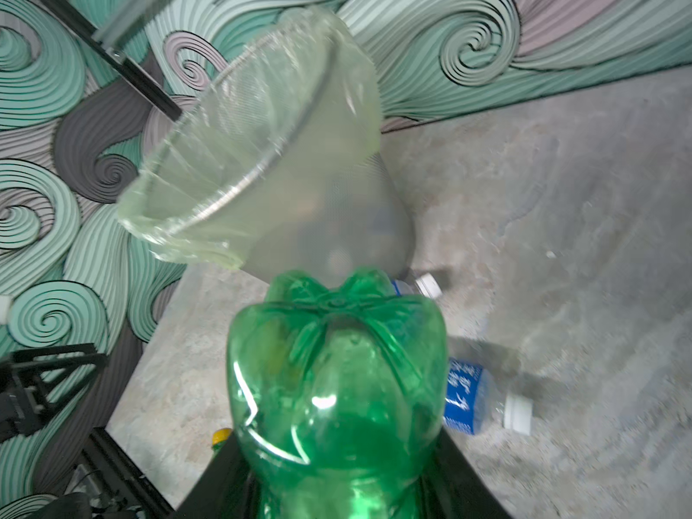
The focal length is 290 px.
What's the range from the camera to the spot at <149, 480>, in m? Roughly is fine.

The distance between the lens and the spot at <149, 480> is 0.52 m.

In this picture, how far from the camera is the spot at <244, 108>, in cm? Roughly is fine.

The depth of the spot at <244, 108> is 39 cm.

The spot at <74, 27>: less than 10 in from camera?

nope

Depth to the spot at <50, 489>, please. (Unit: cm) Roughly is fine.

From the lens, the spot at <50, 489> is about 61 cm away.

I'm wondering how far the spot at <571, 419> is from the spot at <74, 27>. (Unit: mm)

Measured in 3D, the distance from the spot at <74, 27> to the spot at <571, 419> is 1038 mm.

